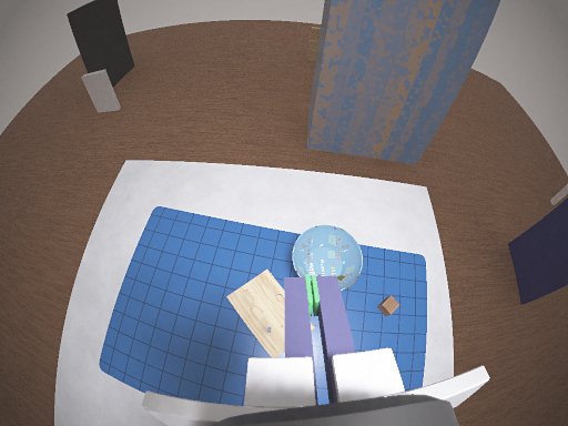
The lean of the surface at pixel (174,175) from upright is 90 degrees.
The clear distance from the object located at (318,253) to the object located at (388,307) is 7 centimeters.
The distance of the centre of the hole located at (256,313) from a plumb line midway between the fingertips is 5 centimeters.
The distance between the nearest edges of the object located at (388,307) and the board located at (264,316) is 13 centimeters.
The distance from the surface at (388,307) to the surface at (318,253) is 17 centimeters.
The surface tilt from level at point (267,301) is 0 degrees.
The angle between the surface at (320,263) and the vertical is 90 degrees.
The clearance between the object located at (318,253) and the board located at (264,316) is 4 centimeters.
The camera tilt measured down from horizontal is 59 degrees.
